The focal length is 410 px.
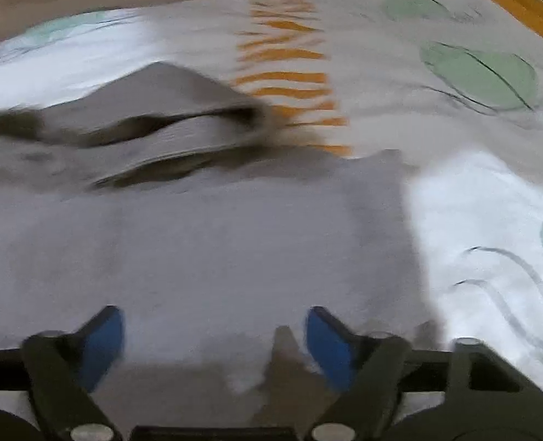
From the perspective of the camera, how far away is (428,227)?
0.232 m

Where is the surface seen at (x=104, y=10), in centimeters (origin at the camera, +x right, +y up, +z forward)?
(-31.3, 41.3, 67.2)

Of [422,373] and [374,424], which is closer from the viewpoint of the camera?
[374,424]

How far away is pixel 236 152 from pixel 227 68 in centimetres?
18.1

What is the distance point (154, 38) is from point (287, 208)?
0.406 metres

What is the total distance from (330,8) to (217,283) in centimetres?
52.1

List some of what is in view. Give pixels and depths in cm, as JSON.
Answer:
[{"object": "hoodie", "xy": [128, 256], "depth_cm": 22.2}]

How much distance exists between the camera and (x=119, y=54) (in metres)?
0.498

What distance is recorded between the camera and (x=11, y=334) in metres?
0.181

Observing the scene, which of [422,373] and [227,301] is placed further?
[227,301]

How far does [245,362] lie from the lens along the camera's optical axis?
172 mm

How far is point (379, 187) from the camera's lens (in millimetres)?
244

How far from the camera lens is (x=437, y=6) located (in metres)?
0.546

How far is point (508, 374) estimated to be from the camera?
0.241ft

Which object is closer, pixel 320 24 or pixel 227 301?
pixel 227 301

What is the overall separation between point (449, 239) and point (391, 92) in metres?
0.179

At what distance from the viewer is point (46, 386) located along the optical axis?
0.209 feet

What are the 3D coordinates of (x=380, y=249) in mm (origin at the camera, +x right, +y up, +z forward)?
(58, -15, 210)
